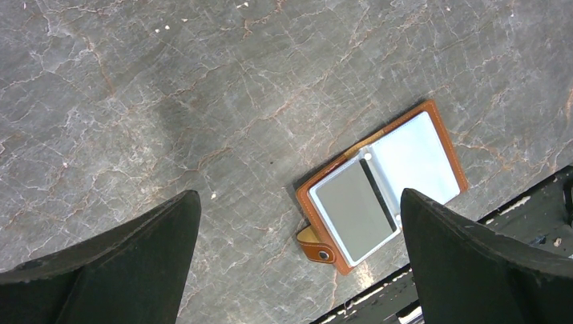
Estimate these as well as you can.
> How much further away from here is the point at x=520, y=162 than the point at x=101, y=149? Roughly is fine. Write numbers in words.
Five inches
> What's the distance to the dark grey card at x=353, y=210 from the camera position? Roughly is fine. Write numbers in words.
Twelve inches
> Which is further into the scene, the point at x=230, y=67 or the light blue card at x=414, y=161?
The light blue card at x=414, y=161
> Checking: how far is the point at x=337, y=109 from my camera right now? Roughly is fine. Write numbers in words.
Twelve inches
